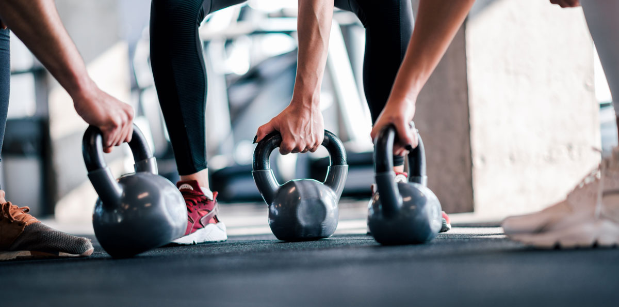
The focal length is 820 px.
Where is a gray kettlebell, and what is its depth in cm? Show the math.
Position in the image: (132, 199)
Edges: (94, 126), (156, 247)
Apparent size = sqrt((156 - 94)^2 + (247 - 126)^2) = 136 px
True size ≈ 24.4 cm
Depth = focal length * true size / apparent size = 820 * 24.4 / 136 = 147.1 cm
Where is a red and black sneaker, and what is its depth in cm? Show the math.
Position in the image: (200, 216)
Edges: (190, 180), (208, 241)
Apparent size = sqrt((208 - 190)^2 + (241 - 180)^2) = 64 px
True size ≈ 14.4 cm
Depth = focal length * true size / apparent size = 820 * 14.4 / 64 = 184.5 cm
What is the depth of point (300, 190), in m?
1.710
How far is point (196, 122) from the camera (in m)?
1.910
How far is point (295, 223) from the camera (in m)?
1.706
